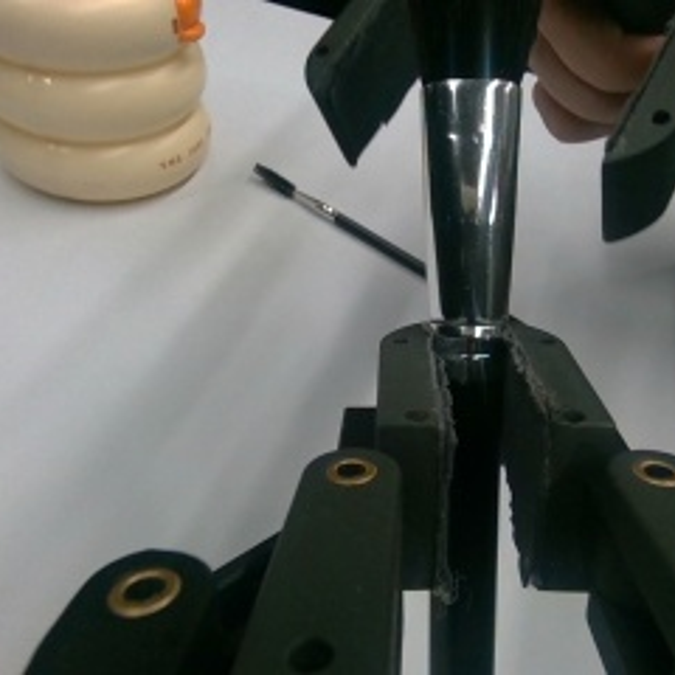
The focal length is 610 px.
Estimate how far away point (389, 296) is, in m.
0.290
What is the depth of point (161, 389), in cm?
23.5
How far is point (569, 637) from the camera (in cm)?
20.1
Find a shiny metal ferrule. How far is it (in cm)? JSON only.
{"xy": [473, 105], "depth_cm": 8.6}
